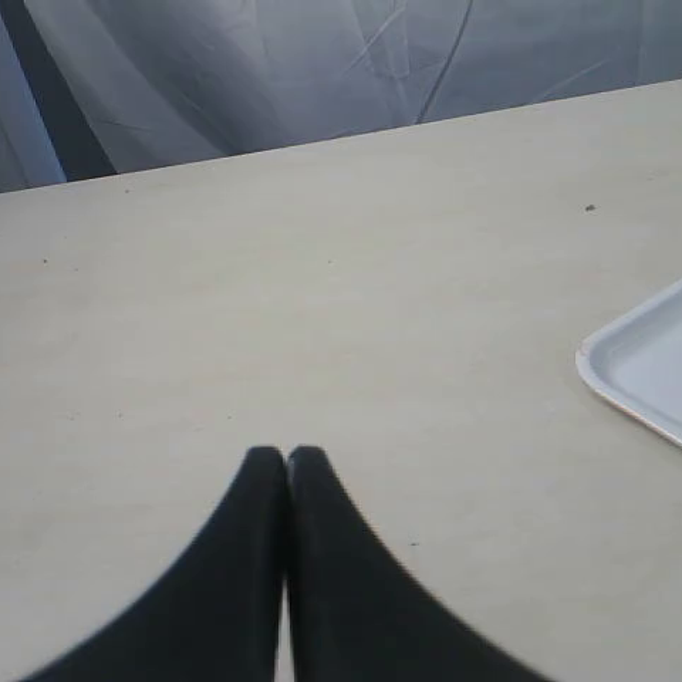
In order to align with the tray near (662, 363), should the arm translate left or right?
Right
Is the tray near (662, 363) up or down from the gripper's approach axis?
Down
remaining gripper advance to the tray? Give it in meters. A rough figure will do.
0.21 m
